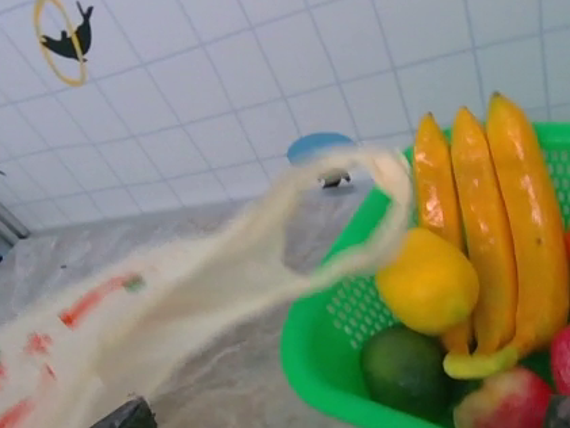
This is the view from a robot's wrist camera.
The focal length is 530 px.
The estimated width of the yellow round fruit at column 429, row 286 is 61 mm.
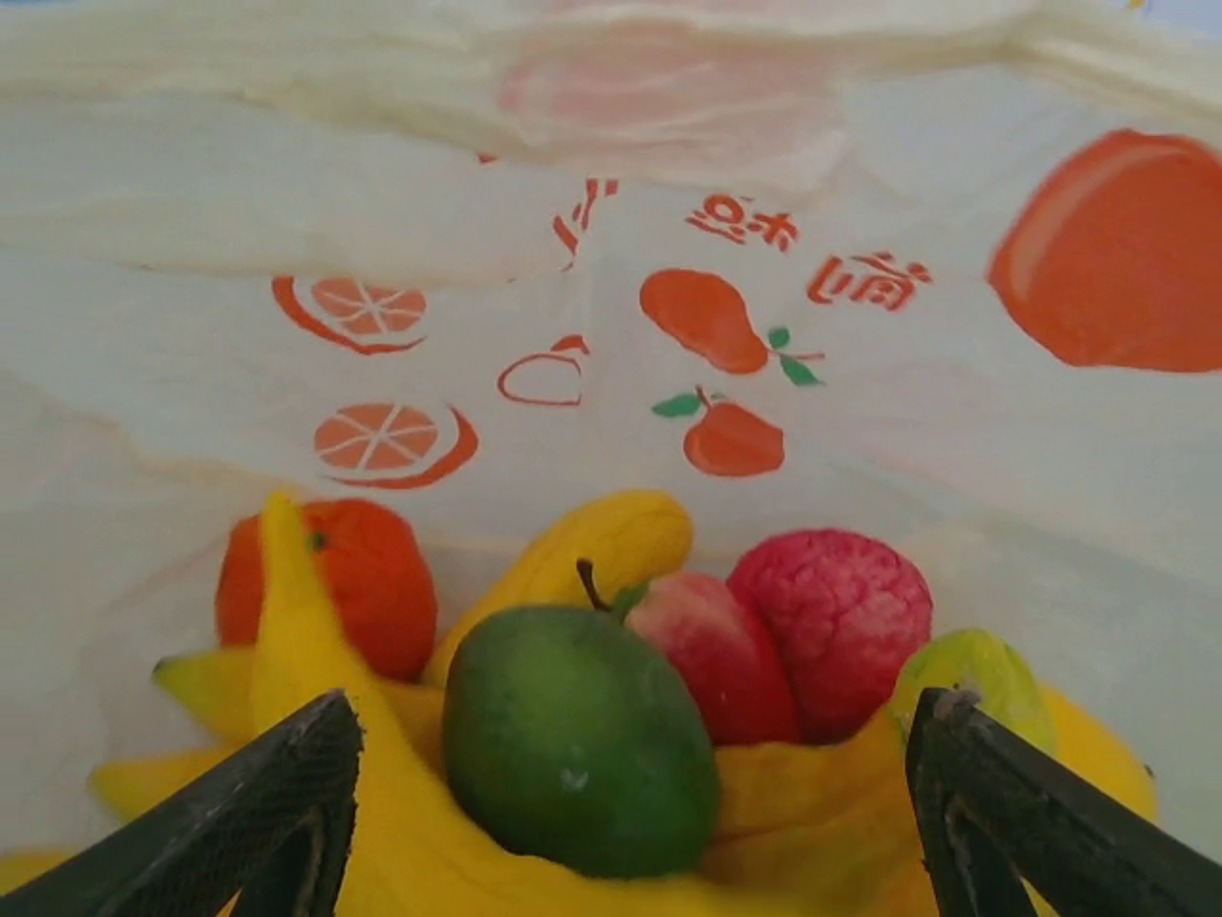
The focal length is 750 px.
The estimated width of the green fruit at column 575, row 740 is 63 mm.
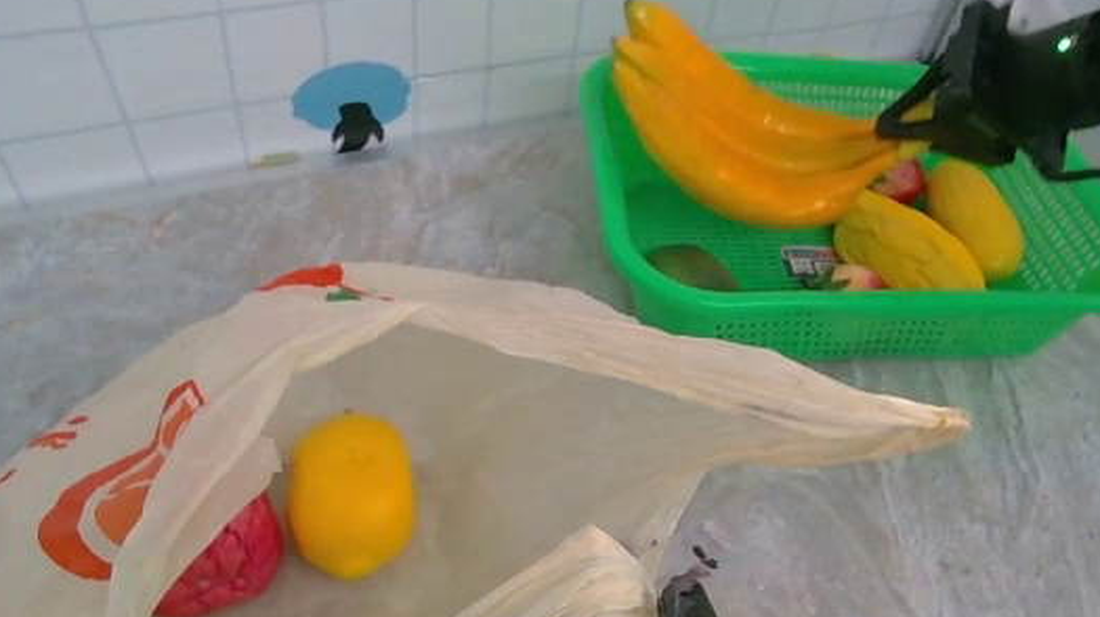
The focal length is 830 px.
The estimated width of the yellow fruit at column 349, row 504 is 58 mm.
